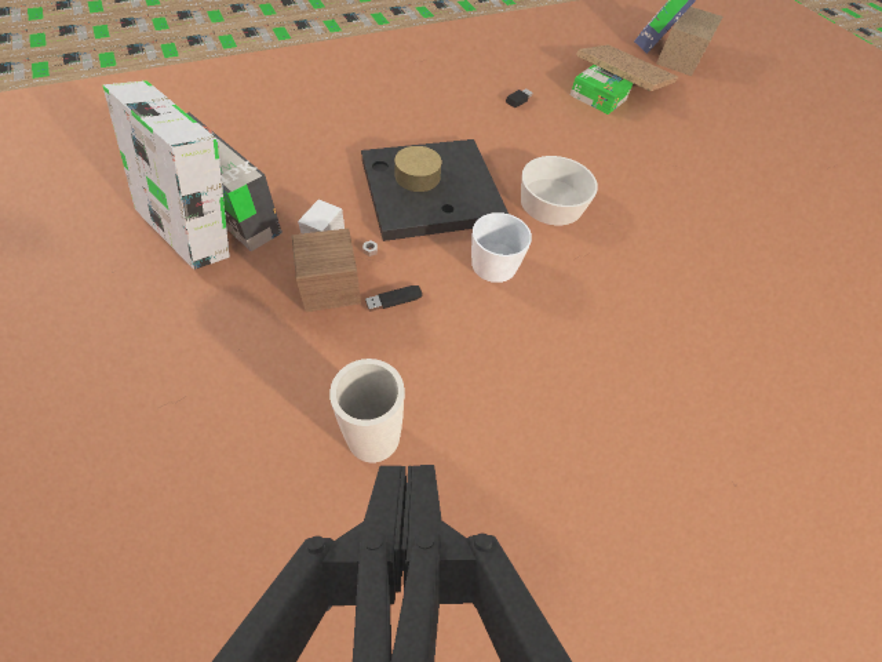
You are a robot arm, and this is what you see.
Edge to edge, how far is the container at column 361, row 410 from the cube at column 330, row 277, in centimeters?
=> 10
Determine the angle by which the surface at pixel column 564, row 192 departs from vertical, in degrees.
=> 89
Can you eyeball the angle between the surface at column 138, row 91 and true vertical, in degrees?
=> 76
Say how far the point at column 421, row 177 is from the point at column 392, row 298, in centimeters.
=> 14
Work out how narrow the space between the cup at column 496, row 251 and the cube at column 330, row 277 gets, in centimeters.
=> 11
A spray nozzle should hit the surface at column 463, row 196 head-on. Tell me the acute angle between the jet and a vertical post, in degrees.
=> 0
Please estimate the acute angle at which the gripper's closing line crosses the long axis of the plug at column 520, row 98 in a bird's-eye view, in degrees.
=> 44
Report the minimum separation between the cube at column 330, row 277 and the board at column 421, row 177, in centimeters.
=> 4
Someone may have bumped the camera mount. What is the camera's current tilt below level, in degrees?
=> 57
